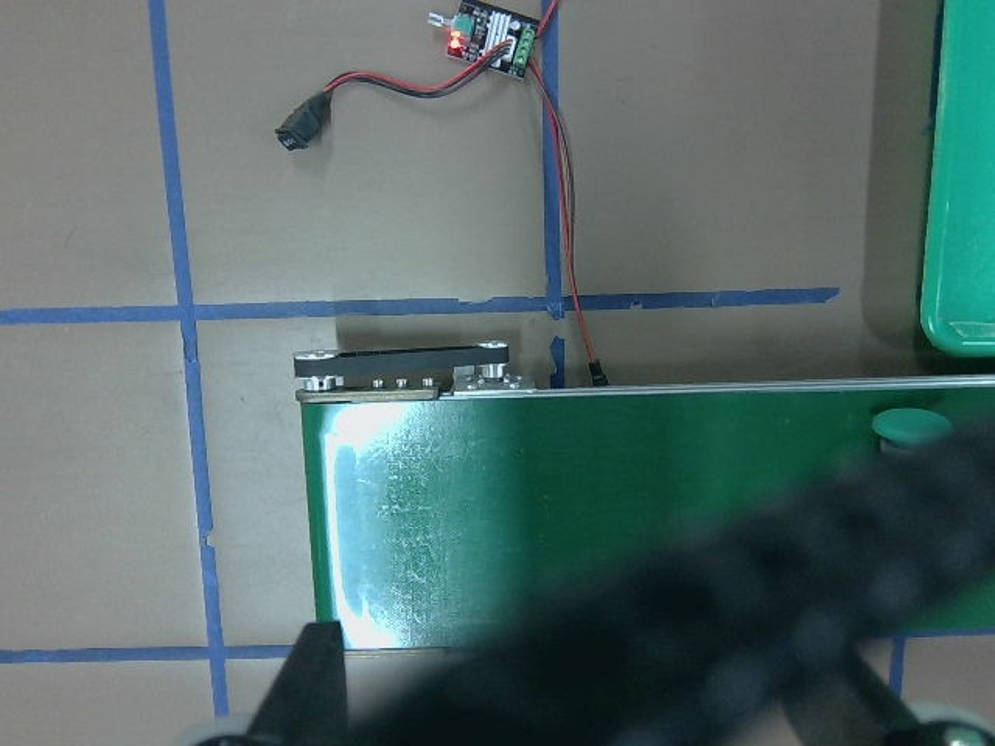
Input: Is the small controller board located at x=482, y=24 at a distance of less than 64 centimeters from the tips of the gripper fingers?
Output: yes
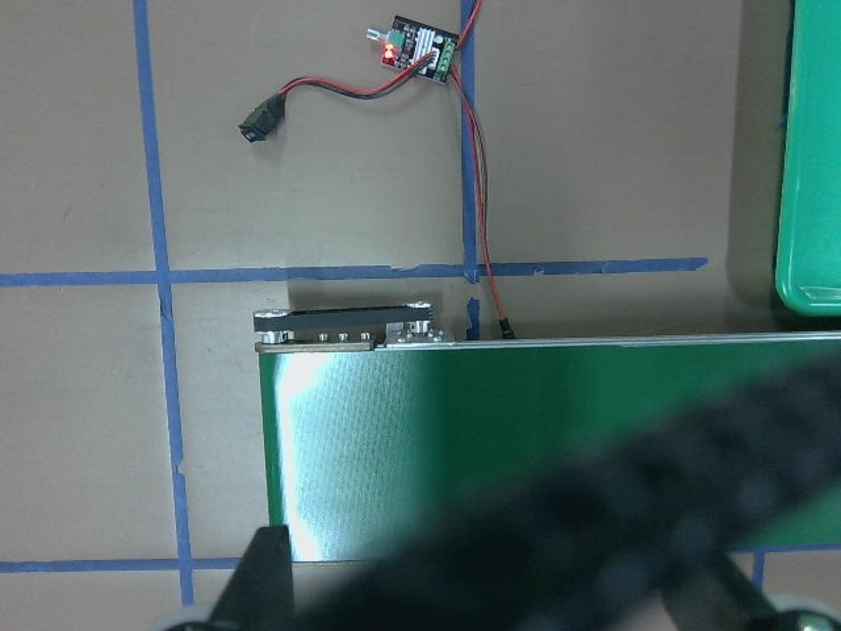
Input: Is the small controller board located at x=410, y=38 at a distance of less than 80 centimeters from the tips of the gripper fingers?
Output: yes
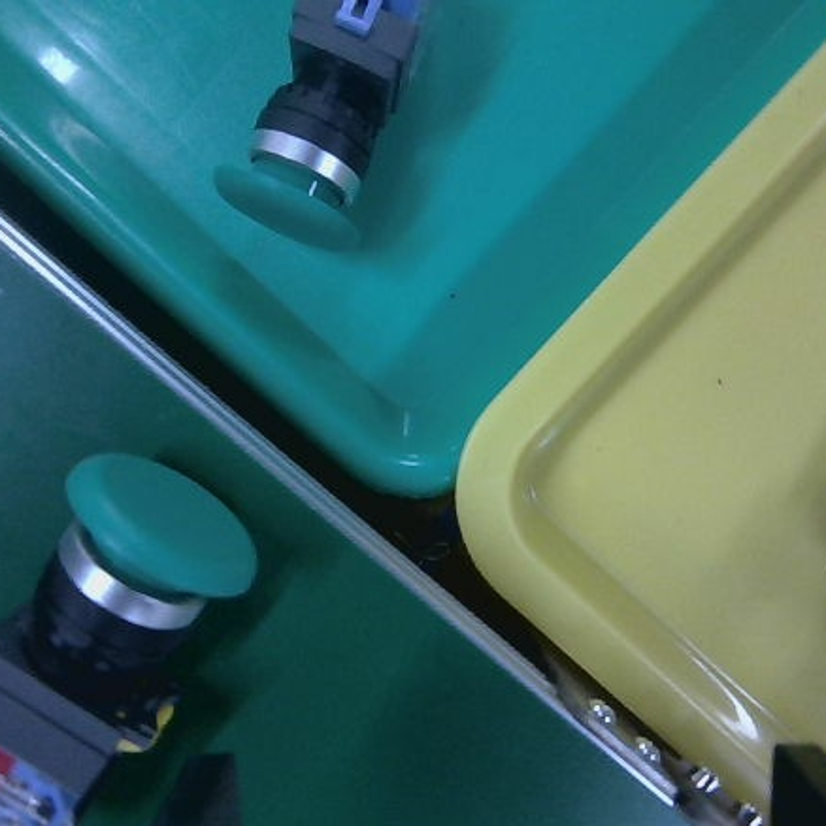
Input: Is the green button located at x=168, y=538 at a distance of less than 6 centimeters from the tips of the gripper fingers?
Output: no
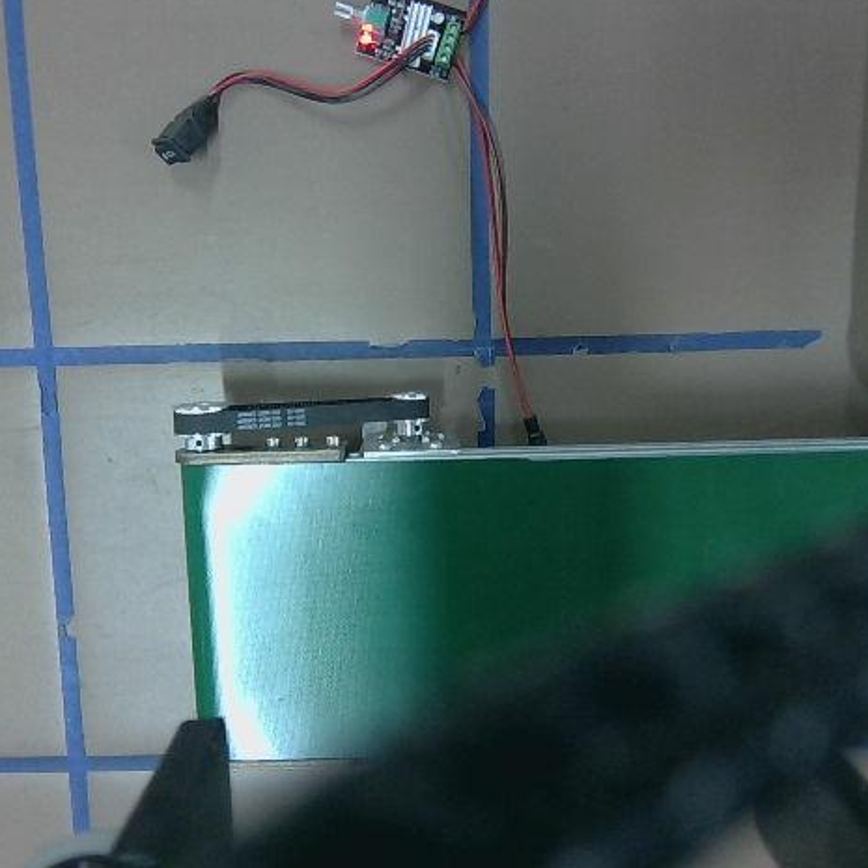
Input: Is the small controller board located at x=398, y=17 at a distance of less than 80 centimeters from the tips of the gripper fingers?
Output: yes
